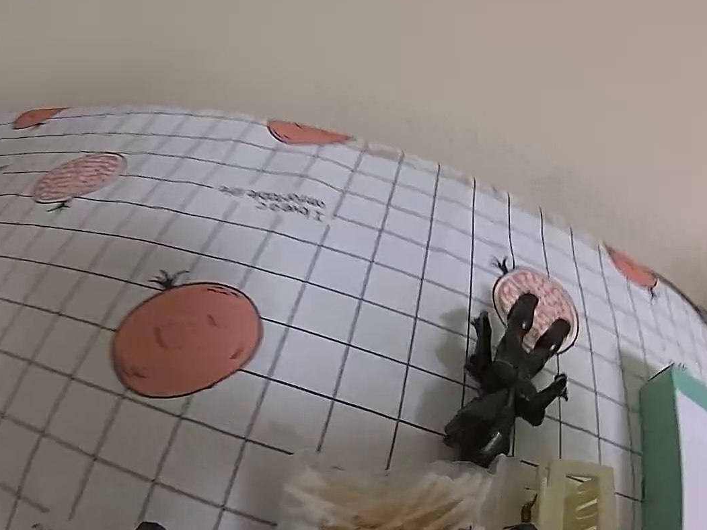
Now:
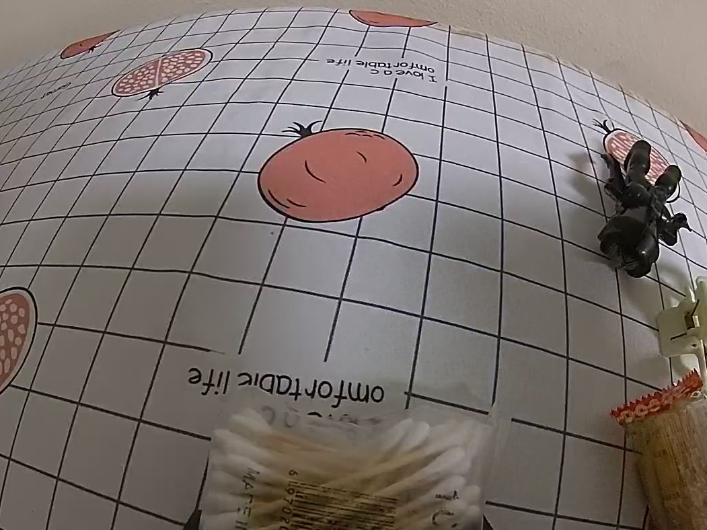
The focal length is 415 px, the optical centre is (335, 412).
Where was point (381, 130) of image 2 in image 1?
[239, 286]
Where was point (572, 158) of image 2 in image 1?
[444, 316]
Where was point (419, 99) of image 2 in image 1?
[293, 245]
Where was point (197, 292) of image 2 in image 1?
[45, 454]
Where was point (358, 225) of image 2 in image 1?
[184, 404]
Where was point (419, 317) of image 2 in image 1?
[220, 507]
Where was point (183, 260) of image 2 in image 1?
[40, 419]
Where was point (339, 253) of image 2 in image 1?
[162, 433]
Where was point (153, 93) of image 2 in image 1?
[62, 205]
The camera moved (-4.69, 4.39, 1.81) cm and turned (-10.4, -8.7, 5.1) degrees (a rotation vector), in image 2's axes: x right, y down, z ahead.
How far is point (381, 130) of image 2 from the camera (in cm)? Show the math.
Match in image 1: (239, 286)
Lens distortion: too large to triangulate
Depth ≈ 16.6 cm
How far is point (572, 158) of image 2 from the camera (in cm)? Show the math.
Match in image 1: (444, 316)
Lens distortion: too large to triangulate
Depth ≈ 16.5 cm
